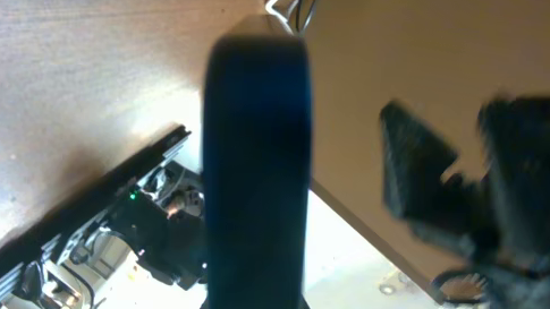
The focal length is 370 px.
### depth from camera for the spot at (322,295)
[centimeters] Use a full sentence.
The z-distance from the camera to the spot at (322,295) is 307.3cm.

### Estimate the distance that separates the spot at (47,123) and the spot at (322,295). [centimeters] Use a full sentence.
The segment joining the spot at (47,123) and the spot at (322,295) has a length of 312.9cm.

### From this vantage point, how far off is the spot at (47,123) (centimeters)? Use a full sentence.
In this image, the depth of the spot at (47,123) is roughly 23.9cm.

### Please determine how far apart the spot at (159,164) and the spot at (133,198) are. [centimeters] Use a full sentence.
The 3D distance between the spot at (159,164) and the spot at (133,198) comes to 7.7cm.

